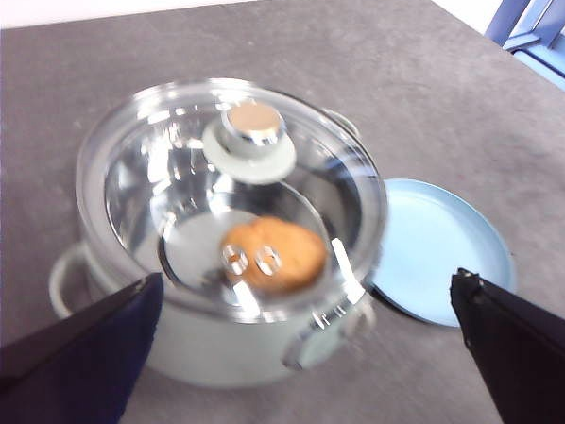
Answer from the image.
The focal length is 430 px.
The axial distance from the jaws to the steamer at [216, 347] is 12.1 cm.
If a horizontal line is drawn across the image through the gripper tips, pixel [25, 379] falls below it.
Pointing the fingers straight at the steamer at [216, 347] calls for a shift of 6.2 cm left and 12.5 cm down.
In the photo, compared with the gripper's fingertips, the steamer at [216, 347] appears lower.
